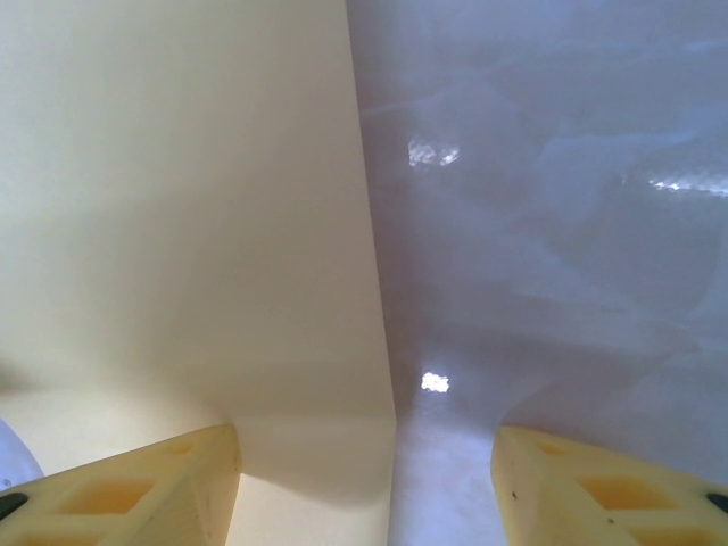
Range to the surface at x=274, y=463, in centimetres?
11.2cm.

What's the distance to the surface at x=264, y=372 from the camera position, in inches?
4.1in.

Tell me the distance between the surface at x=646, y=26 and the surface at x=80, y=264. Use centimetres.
12.5cm.

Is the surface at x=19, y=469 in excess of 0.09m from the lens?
Yes.

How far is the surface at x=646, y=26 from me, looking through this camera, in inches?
2.6in.

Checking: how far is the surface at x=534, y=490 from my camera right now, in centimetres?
7.2cm.

